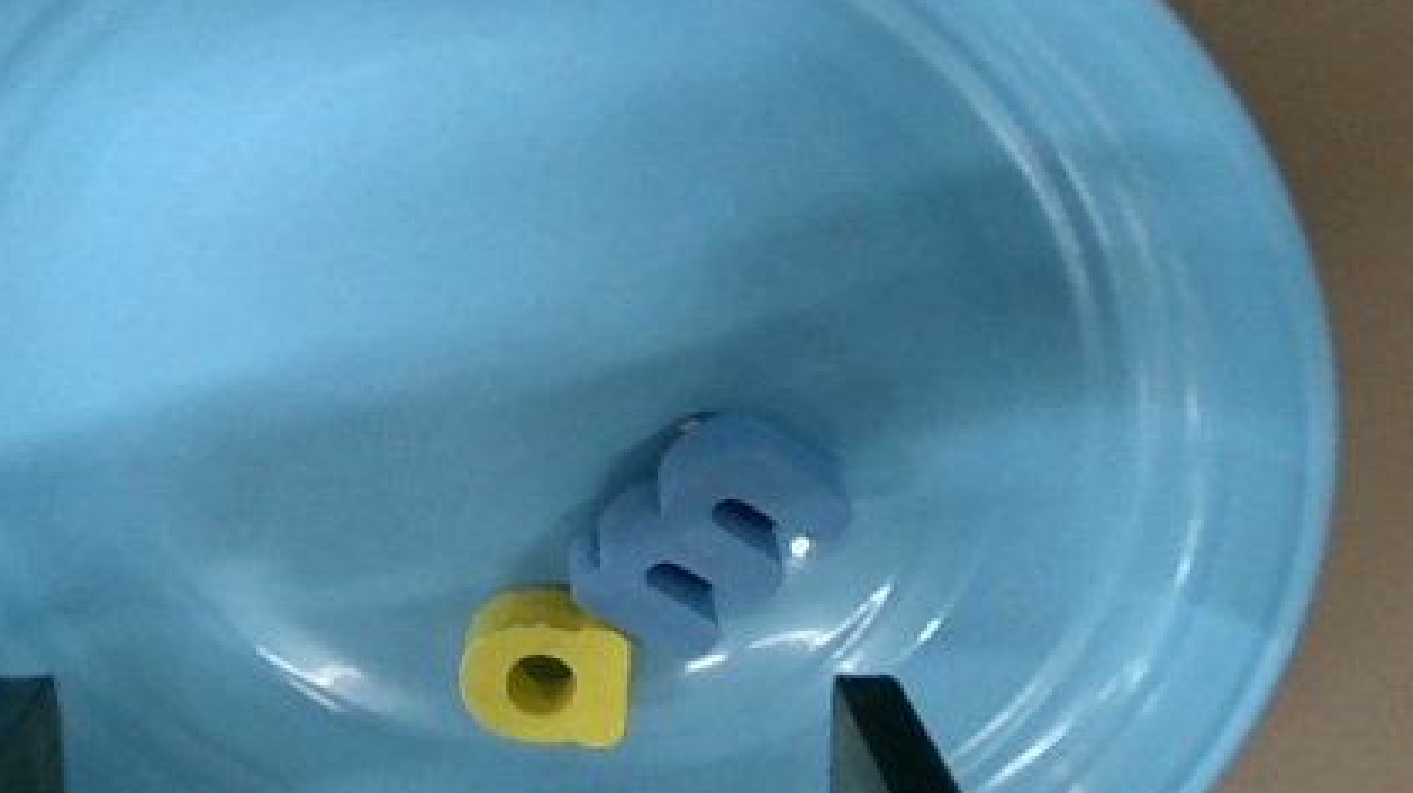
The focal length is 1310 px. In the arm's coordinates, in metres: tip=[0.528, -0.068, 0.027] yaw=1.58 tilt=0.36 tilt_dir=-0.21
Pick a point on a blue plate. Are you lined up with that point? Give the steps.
Blue plate: at (288, 197)
Where the gripper would land: (477, 557)
Error right in the image: about -0.022 m
Error up in the image: about 0.056 m
Image right, in the arm's axes = (cos(yaw), sin(yaw)) = (cos(1.58), sin(1.58)) = (-0.009, 1.000)
Image up, in the arm's axes = (-sin(yaw), cos(yaw)) = (-1.000, -0.009)
Move = error right * image right + error up * image up = -0.022 * (-0.009, 1.000) + 0.056 * (-1.000, -0.009) = (-0.056, -0.023) m
Goal = tip + move = (0.528, -0.068) + (-0.056, -0.023) = (0.472, -0.091) m
Distance to move = sqrt((-0.056)^2 + (-0.023)^2) = 0.061 m
Lined up (within 0.02 m)? 0.061 >= 0.02, so no
